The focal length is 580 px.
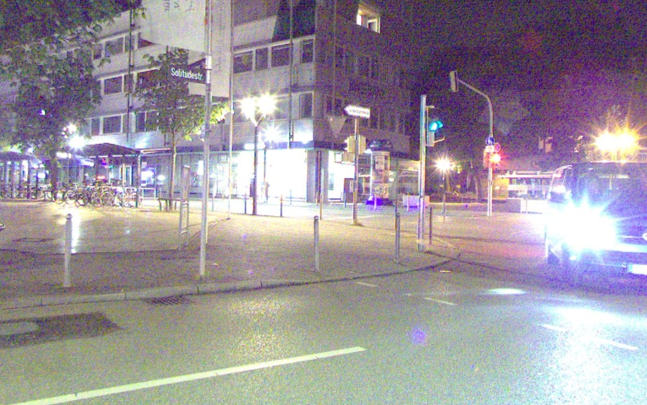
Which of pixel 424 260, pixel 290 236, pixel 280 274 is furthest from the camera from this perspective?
pixel 290 236

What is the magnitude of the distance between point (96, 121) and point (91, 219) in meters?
45.0

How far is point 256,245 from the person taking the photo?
39.5ft

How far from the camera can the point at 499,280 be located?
9290 mm

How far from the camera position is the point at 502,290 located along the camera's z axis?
8.39 metres

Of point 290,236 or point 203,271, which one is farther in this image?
point 290,236

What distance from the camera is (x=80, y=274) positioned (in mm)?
7795

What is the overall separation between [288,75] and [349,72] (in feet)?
16.5

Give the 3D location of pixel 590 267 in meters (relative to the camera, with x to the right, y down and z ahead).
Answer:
(3.96, 0.92, 9.28)

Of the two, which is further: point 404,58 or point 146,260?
point 404,58

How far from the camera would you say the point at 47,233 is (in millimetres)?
12454

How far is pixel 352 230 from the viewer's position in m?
16.4

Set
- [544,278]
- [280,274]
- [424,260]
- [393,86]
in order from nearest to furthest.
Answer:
[280,274]
[544,278]
[424,260]
[393,86]

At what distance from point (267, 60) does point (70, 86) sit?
15.5 metres

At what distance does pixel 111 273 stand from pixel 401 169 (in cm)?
4380

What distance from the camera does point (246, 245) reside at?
12.0m

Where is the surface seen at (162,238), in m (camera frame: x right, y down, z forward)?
(-3.47, 0.74, 12.20)

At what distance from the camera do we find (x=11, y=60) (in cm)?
923

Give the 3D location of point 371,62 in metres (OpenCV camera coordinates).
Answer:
(3.58, -10.41, 45.05)

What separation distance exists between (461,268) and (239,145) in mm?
32423

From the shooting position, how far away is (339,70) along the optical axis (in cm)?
4020

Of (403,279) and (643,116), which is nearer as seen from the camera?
(403,279)

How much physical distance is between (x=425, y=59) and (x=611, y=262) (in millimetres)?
67090
